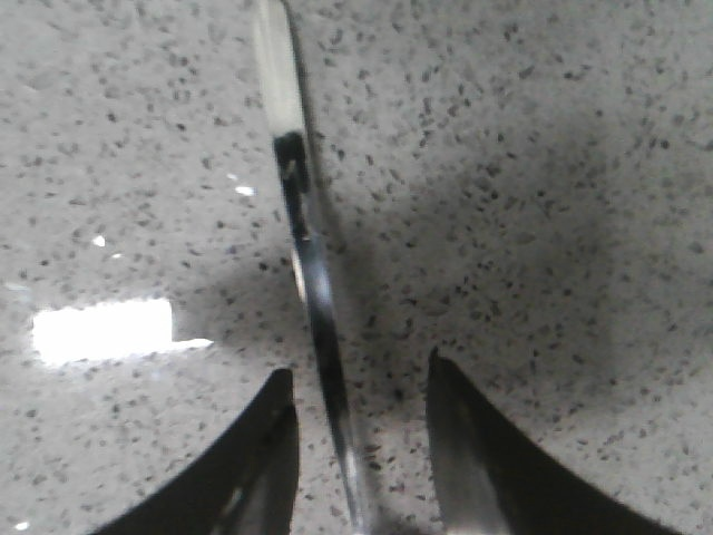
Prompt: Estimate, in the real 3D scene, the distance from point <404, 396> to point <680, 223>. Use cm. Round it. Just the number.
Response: 8

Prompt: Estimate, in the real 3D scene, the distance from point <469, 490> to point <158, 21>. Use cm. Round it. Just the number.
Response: 12

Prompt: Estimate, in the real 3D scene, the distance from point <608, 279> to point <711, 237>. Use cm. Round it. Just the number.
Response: 3

